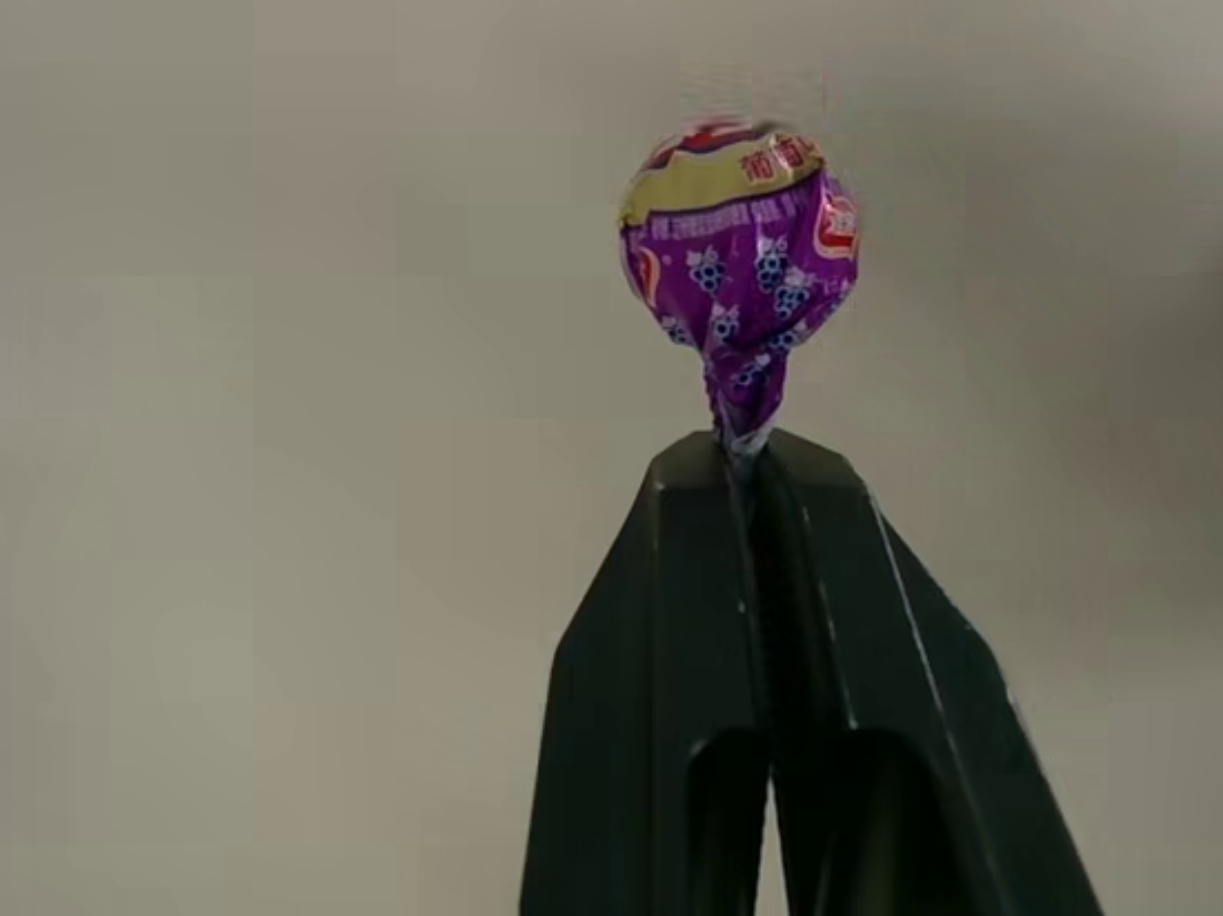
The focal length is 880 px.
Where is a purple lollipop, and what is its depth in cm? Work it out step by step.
Pixel: (741, 254)
Opposite edges: (661, 325), (854, 210)
Span in the image = √((854 - 661)² + (325 - 210)²) = 225 px
True span ≈ 2.3 cm
Depth = focal length · true span / span in the image = 880 · 2.3 / 225 = 9.0 cm
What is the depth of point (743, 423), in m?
0.09
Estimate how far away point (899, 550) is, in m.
0.07
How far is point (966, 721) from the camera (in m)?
0.06
